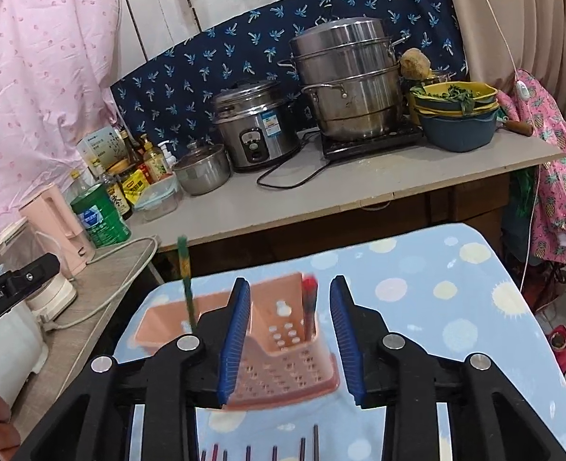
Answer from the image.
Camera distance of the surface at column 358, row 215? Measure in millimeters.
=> Somewhere near 706mm.
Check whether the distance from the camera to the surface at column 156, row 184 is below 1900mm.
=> Yes.
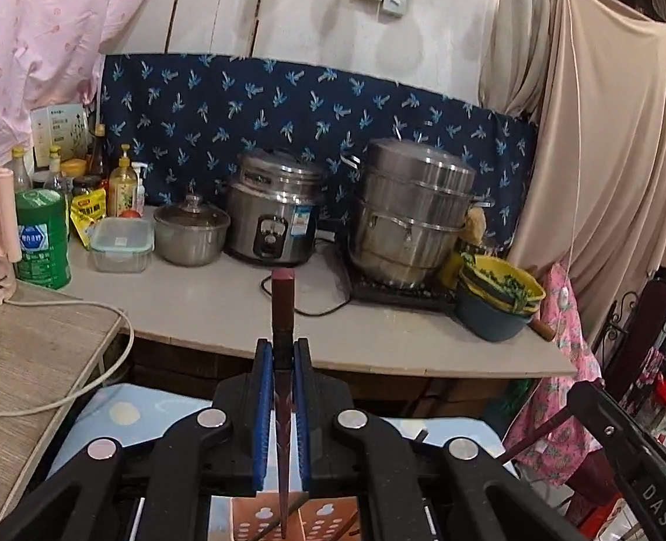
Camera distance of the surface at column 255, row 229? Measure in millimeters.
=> Somewhere near 826mm.
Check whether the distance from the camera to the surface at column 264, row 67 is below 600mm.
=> No.
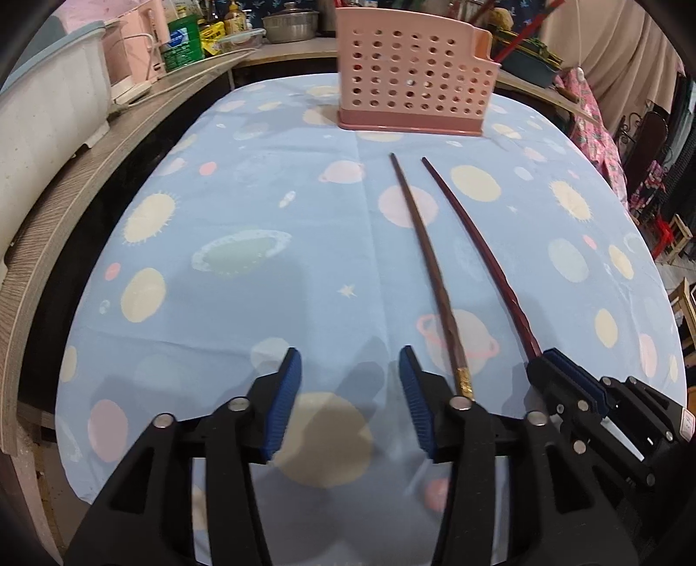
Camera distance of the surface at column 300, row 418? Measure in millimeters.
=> Somewhere near 123mm.
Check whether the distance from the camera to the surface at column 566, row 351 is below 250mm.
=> Yes.
